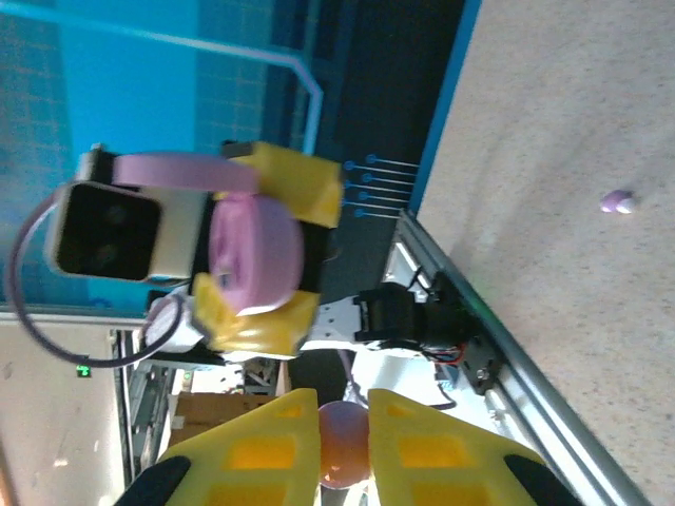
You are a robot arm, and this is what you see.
What's the z-distance of the case at (253, 252) from the camera in centimetres? Return JSON. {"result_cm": 12.3}
Which would the camera see as farther away: the spot at (150, 24) or the small pink-purple earbud at (343, 442)? Return JSON. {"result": "spot at (150, 24)"}
Is distance camera to the spot at (620, 485) smaller than 10 cm? Return JSON. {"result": false}
Camera distance of the spot at (235, 190) in centimetres? Return JSON. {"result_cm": 12.5}
How much distance separates the camera from the spot at (494, 136) in centimetres? Return JSON. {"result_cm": 54.2}
Depth of the spot at (182, 128) from the viewer in centimetres? Return JSON. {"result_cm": 69.0}
